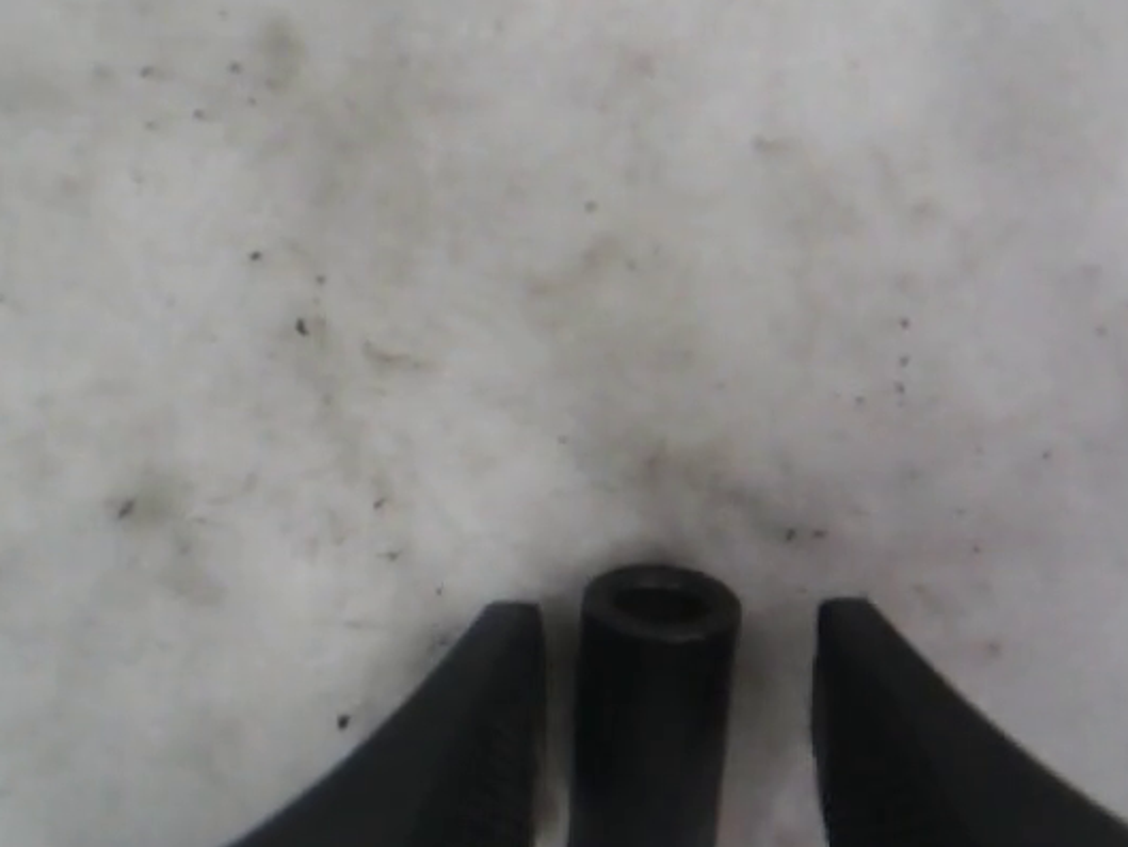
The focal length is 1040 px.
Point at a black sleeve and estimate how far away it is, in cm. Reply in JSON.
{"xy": [649, 730], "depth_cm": 11.4}
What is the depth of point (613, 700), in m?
0.114
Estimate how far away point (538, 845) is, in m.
0.136
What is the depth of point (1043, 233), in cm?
12.3
